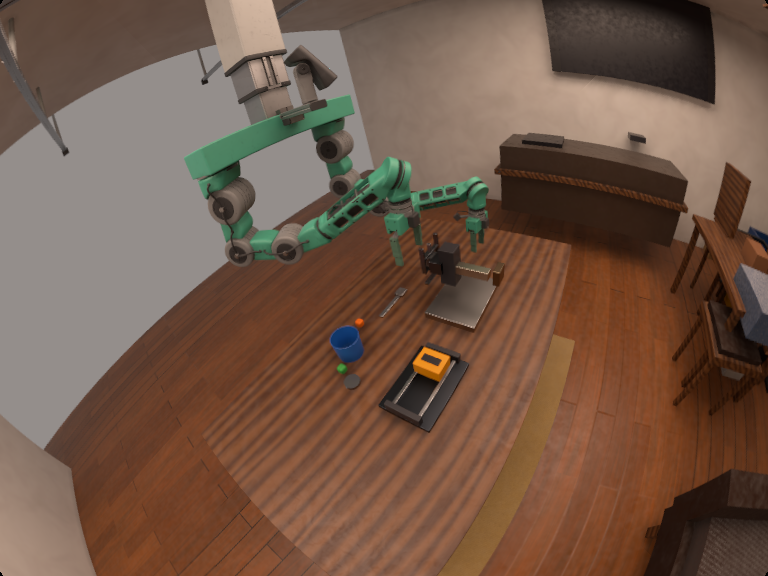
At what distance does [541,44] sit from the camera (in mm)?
1910

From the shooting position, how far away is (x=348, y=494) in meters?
0.627

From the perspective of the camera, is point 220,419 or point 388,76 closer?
point 220,419

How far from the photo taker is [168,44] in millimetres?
1310

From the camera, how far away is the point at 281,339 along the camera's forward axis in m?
2.352

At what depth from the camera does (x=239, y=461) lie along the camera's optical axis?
736 millimetres

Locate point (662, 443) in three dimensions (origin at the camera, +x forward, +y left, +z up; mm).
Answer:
(940, -1646, -919)

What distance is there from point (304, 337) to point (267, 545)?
1290 mm

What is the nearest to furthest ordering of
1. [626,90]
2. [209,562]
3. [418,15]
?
[209,562]
[626,90]
[418,15]

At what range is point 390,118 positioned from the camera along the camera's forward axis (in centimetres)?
362.0

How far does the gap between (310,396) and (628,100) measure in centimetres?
366.5

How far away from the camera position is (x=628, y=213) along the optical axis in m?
1.793

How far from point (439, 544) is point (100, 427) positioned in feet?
11.810

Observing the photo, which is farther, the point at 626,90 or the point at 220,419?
the point at 626,90

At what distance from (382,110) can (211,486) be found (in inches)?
181.87

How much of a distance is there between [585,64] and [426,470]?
341.9 cm

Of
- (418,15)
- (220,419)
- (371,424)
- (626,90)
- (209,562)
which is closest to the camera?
(371,424)

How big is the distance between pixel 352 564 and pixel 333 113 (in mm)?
1334

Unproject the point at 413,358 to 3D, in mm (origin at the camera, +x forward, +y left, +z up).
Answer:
(928, -97, -233)

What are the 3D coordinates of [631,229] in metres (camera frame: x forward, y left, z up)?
(1.847, -2.190, 0.518)

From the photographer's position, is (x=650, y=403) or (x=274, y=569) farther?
(x=650, y=403)

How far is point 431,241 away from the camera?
1.479 meters

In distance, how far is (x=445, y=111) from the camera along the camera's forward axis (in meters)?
3.121
